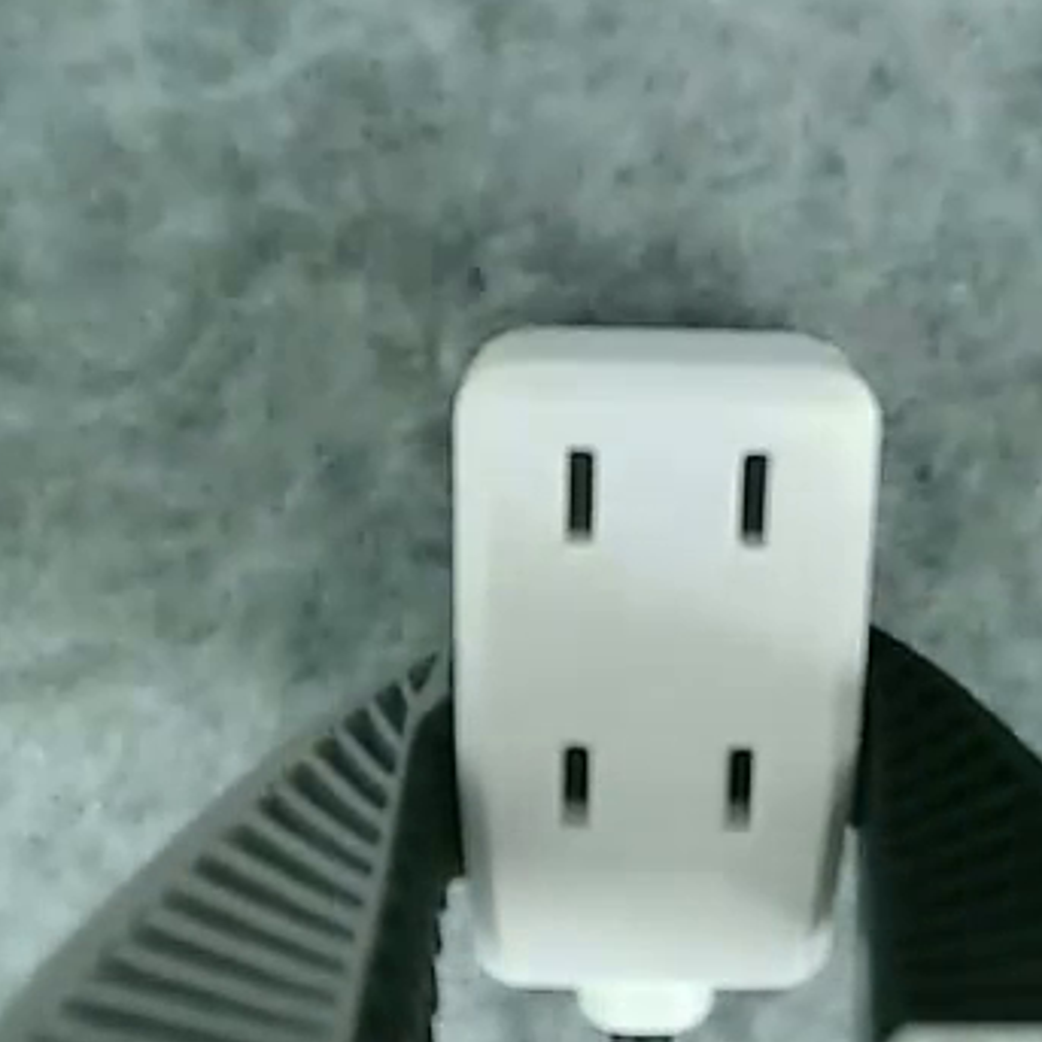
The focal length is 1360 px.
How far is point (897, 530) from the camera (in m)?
0.124
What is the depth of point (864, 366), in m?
0.117
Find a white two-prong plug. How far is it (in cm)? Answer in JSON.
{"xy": [663, 490], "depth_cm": 9.6}
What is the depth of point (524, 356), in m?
0.097
